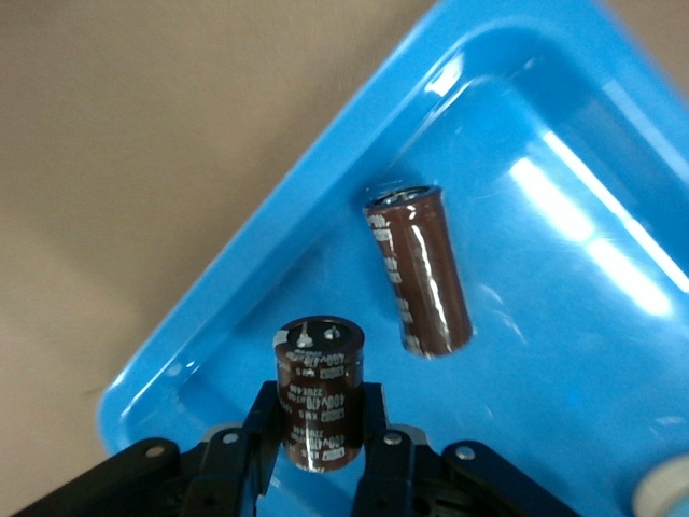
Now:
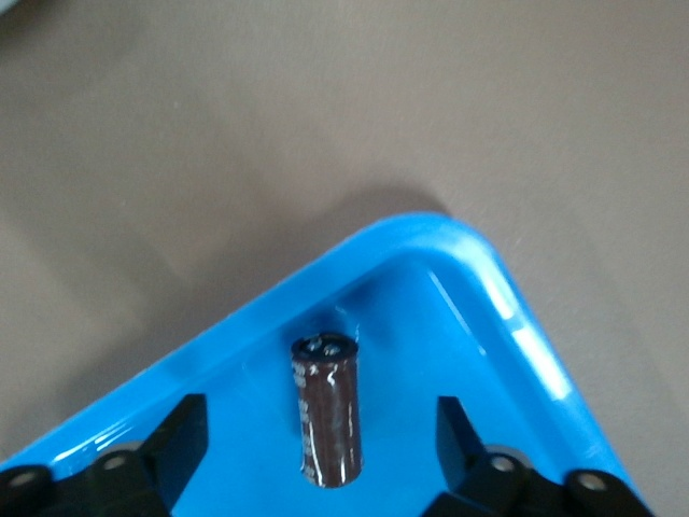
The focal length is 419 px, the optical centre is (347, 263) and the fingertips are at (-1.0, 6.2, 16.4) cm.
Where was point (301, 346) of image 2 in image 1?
[376, 203]
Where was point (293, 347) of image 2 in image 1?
[366, 206]
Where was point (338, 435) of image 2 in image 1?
[436, 290]
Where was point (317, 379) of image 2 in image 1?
[400, 226]
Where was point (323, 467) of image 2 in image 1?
[427, 332]
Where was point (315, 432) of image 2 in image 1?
[410, 291]
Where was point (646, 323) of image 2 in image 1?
out of view
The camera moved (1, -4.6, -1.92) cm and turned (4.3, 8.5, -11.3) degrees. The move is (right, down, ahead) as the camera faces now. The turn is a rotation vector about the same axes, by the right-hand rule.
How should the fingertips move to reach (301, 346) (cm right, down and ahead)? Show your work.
Match in image 1: (376, 203)
Lens distortion: small
Without the rotation = (376, 203) rotated by (-4.3, -8.5, 11.3) degrees = (322, 235)
Parallax in y = 235 − 346 = -111 px
Pixels from centre = 235 − 263 = -28 px
Depth = (focal length × move down − pixels from centre × move ahead) / parallax = (419 × (-4.6) − (-28) × (-1.92)) / (-111) = (-1927.4 − 53.76) / (-111) = -1981.16 / (-111) = 17.8 cm
Right of the camera = (x − centre x) × depth / focal length = (301 − 347) × 17.8 / 419 = -2.0 cm
Down from the camera = (y − centre y) × depth / focal length = (346 − 263) × 17.8 / 419 = 3.5 cm
From the fingertips = (right, down, depth) − fingertips = (-2.0, 3.5, 17.8) − (-1.0, 6.2, 16.4) = (-1.0, -2.7, 1.4) cm
Is that point where the fingertips would close? no
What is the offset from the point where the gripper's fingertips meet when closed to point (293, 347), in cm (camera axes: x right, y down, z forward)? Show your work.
Match in image 1: (366, 206)
Lens distortion: small
Without the rotation = (366, 206) rotated by (-4.3, -8.5, 11.3) degrees = (312, 236)
Parallax in y = 236 − 347 = -111 px
Pixels from centre = 236 − 263 = -27 px
Depth = (focal length × move down − pixels from centre × move ahead) / parallax = (419 × (-4.6) − (-27) × (-1.92)) / (-111) = (-1927.4 − 51.84) / (-111) = -1979.24 / (-111) = 17.8 cm
Right of the camera = (x − centre x) × depth / focal length = (293 − 347) × 17.8 / 419 = -2.3 cm
Down from the camera = (y − centre y) × depth / focal length = (347 − 263) × 17.8 / 419 = 3.6 cm
From the fingertips = (right, down, depth) − fingertips = (-2.3, 3.6, 17.8) − (-1.0, 6.2, 16.4) = (-1.3, -2.6, 1.4) cm
Is that point where the fingertips would close? no
